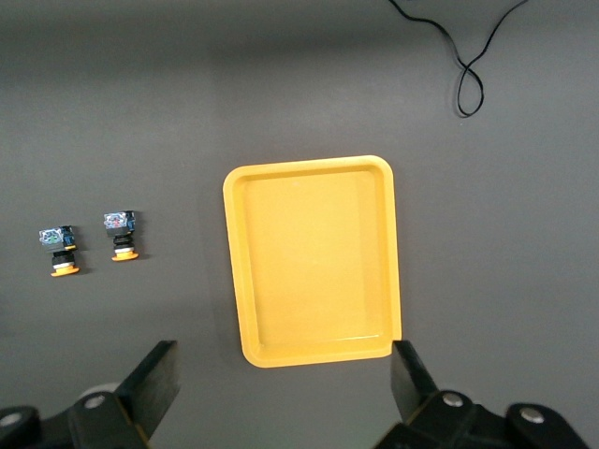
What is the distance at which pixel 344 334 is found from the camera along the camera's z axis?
2.059 ft

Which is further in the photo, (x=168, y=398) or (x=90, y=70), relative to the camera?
(x=90, y=70)

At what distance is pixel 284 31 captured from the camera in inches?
22.14

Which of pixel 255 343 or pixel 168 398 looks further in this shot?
pixel 255 343

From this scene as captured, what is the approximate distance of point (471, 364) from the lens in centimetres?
63.9

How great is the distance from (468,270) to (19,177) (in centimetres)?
76.5

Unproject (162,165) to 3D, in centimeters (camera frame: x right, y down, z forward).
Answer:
(-22.7, -9.9, 58.7)

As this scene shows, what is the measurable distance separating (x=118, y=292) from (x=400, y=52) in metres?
0.610

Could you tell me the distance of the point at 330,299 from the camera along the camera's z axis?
61.9 cm

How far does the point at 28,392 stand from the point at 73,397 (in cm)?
7.8

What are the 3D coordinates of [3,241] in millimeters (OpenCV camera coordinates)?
(-501, 27, 602)

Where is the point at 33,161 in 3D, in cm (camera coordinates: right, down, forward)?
(-43.8, -10.5, 58.5)

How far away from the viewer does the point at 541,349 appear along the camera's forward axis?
2.089ft

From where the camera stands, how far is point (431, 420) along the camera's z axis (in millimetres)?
97

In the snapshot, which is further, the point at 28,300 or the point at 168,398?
the point at 28,300

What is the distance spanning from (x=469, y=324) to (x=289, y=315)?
314 millimetres

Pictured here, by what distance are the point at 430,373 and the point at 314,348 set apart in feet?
0.705

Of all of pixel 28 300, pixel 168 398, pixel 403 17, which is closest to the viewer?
pixel 168 398

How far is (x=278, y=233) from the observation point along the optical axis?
60.1 cm

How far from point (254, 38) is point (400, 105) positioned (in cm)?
25.3

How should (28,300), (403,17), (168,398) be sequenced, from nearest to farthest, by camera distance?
(168,398) → (403,17) → (28,300)

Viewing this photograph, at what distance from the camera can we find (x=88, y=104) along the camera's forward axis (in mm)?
573

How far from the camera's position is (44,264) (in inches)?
23.92
